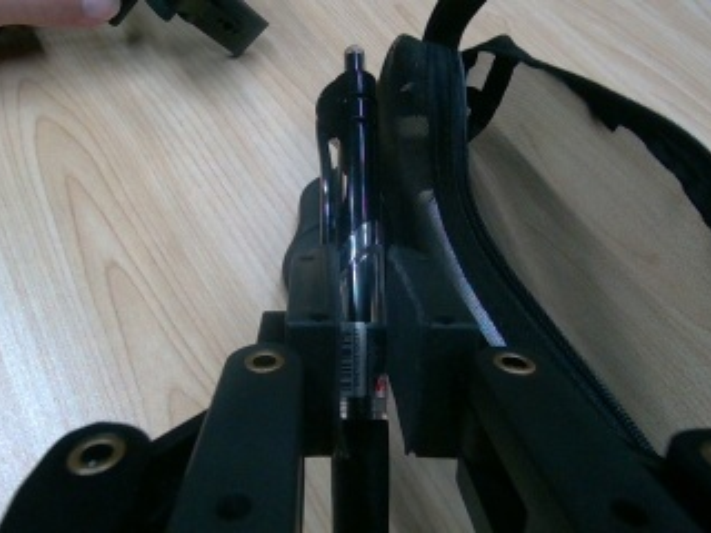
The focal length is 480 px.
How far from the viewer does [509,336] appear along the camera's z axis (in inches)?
4.01

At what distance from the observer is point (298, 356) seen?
0.075 meters

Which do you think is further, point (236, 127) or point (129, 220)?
point (236, 127)

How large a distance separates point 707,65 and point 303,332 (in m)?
0.395

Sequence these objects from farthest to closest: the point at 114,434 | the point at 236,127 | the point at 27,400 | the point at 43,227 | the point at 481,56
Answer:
the point at 236,127
the point at 481,56
the point at 43,227
the point at 27,400
the point at 114,434

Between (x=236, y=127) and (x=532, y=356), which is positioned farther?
(x=236, y=127)

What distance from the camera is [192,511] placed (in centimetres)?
4.7

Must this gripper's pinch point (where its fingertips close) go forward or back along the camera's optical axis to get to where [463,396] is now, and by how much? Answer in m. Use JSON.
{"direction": "back", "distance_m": 0.034}

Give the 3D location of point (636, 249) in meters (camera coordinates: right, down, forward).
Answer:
(0.137, -0.008, 0.250)

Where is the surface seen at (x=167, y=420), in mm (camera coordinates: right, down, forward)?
(-66, 54, 164)

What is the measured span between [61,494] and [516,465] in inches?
2.08

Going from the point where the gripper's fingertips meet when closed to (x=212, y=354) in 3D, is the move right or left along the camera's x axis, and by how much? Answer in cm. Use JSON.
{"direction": "left", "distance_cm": 5.3}

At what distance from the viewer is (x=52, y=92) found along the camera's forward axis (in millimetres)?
223

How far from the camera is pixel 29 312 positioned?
171mm

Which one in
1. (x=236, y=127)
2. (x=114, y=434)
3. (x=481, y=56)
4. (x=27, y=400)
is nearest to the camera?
(x=114, y=434)

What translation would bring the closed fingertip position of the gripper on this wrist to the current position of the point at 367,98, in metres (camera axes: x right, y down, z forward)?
(0.005, -0.061, 0.047)

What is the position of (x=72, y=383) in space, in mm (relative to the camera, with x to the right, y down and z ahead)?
(-100, 41, 162)

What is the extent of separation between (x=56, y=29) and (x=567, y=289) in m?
0.291

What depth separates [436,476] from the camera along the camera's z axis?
0.174 meters

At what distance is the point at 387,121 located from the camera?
16.4 cm

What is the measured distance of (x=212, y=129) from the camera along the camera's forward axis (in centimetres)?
23.2

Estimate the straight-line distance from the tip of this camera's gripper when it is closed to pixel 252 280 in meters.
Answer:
0.094

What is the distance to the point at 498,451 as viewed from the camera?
6.5 cm

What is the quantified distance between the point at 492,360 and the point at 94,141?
212mm

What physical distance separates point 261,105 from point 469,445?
21.4 cm

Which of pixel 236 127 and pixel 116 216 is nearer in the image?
pixel 116 216

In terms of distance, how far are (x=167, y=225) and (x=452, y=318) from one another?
15.7 centimetres
